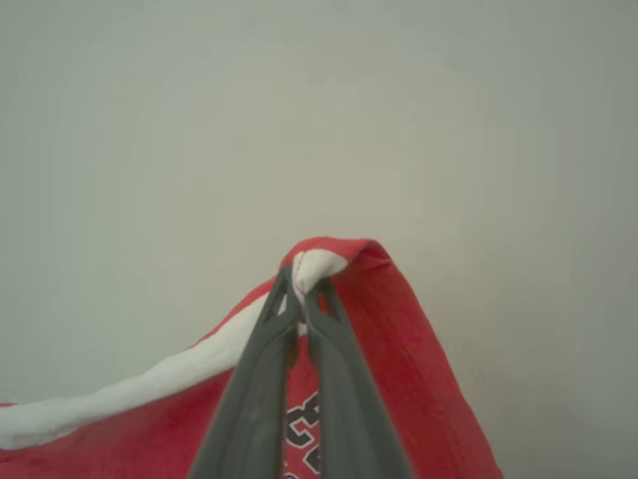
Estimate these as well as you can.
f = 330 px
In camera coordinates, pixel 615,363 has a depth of 271 mm.
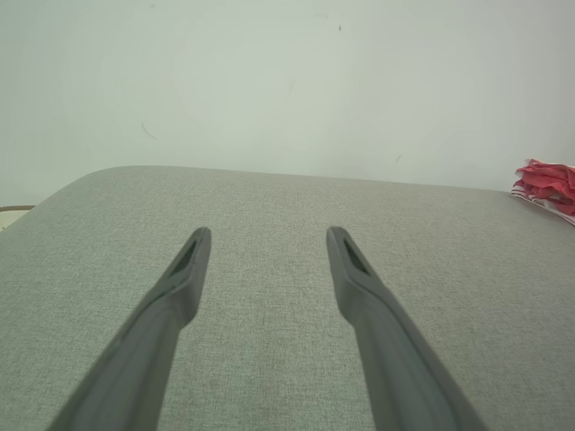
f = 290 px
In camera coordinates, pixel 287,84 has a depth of 563 mm.
